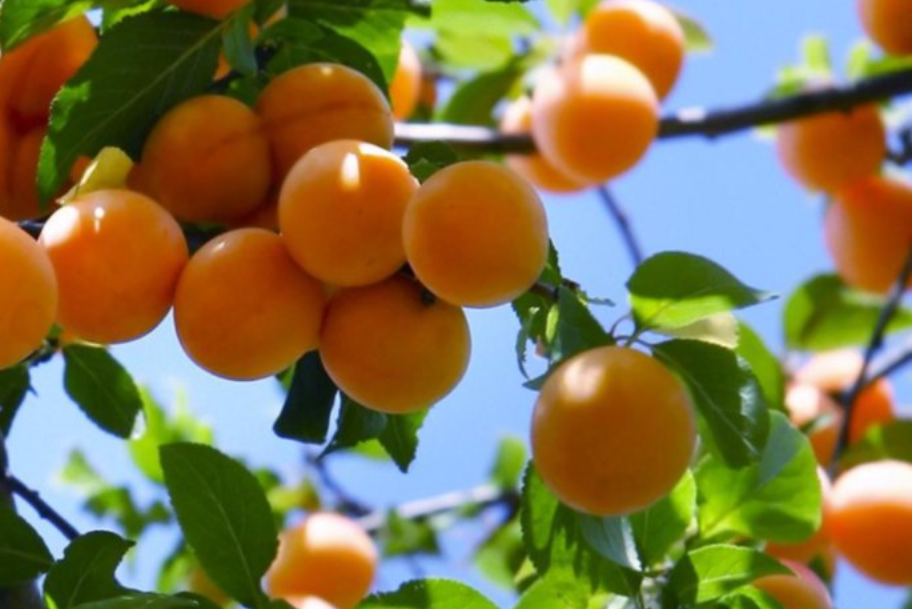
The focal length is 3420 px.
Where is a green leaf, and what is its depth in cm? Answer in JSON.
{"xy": [221, 517], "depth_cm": 74.1}
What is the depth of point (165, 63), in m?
0.748
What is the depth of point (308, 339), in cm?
71.2
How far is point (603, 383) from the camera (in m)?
0.698
